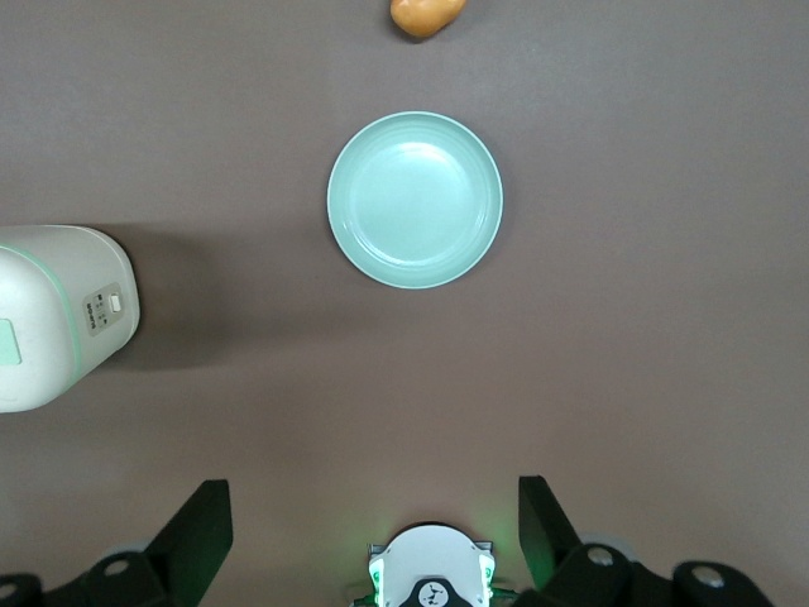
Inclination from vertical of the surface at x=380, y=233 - 89°
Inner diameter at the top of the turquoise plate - 182 mm
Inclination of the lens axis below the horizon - 72°
